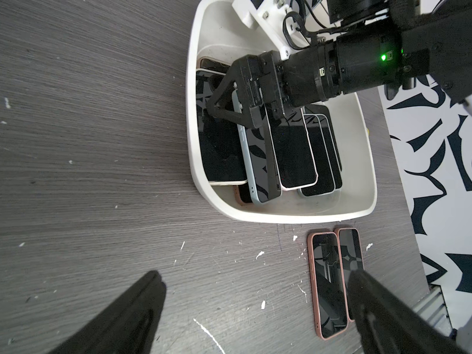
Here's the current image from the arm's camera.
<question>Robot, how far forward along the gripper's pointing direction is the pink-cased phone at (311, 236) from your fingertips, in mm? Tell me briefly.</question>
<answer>Looks like 194 millimeters.</answer>
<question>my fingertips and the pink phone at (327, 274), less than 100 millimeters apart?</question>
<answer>No</answer>
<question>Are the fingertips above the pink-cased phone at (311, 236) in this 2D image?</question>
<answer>No.</answer>
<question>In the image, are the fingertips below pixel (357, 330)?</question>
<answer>No.</answer>
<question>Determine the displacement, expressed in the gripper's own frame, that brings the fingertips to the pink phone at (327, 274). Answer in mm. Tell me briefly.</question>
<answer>You'd move 130 millimeters right, 218 millimeters down and 167 millimeters forward.</answer>
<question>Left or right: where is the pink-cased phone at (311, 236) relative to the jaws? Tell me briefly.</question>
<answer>That's right.</answer>
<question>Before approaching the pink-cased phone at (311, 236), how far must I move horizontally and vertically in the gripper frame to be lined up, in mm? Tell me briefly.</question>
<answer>Shift 102 millimeters right and 161 millimeters down.</answer>
